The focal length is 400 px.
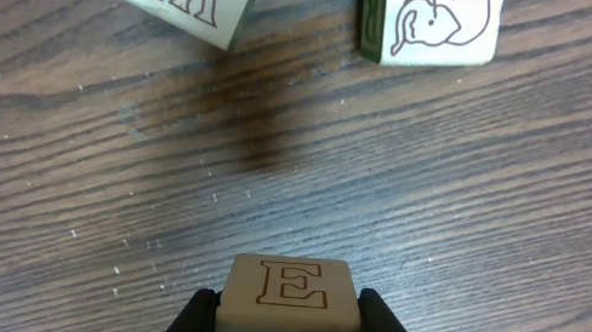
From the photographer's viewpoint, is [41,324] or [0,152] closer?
[0,152]

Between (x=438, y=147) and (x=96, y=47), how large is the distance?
12.4 centimetres

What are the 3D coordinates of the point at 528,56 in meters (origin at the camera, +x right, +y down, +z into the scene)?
(0.079, -0.037, 0.138)

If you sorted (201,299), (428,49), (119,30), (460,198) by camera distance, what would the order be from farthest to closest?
1. (460,198)
2. (119,30)
3. (428,49)
4. (201,299)

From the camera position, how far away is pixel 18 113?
0.134 meters

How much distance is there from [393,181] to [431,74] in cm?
4.0

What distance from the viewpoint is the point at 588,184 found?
156 millimetres

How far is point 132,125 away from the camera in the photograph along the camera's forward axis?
138 millimetres

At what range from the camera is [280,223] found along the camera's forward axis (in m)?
0.154

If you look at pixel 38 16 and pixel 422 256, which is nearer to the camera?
pixel 38 16

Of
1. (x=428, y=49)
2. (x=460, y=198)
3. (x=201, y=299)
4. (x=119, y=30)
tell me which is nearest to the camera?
(x=201, y=299)

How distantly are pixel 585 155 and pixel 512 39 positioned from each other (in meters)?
0.055

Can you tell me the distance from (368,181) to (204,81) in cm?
7.0

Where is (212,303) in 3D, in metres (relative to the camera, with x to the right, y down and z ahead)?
(-0.018, 0.029, 0.083)

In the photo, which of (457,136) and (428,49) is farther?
(457,136)

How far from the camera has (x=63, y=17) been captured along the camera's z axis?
0.125 m

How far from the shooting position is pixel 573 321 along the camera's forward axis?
17.8 cm

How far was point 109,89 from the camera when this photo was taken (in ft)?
0.437

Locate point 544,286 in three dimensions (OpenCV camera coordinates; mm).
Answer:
(106, 52, 171)

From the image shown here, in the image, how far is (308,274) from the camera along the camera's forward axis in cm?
9.7

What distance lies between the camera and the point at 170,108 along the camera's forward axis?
137 millimetres

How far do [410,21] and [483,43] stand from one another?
2.0 cm

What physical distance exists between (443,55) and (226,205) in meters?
0.091
